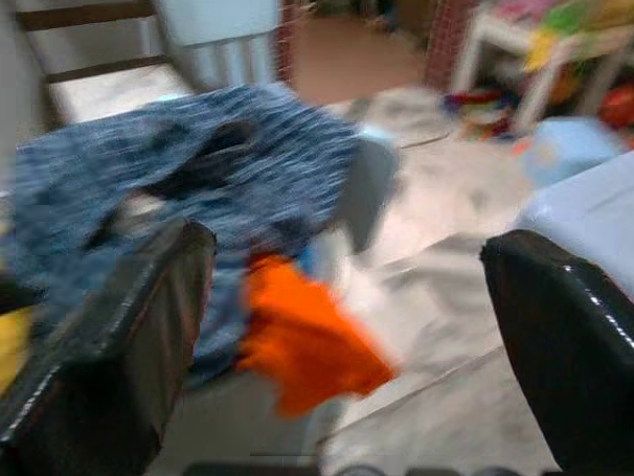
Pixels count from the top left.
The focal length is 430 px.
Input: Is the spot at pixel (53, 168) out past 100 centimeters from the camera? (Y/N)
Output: N
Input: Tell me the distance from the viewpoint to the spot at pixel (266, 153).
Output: The camera depth at the spot at pixel (266, 153) is 53.3 centimeters.
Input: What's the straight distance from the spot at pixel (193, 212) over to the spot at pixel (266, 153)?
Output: The spot at pixel (266, 153) lies at a distance from the spot at pixel (193, 212) of about 16.6 centimeters.
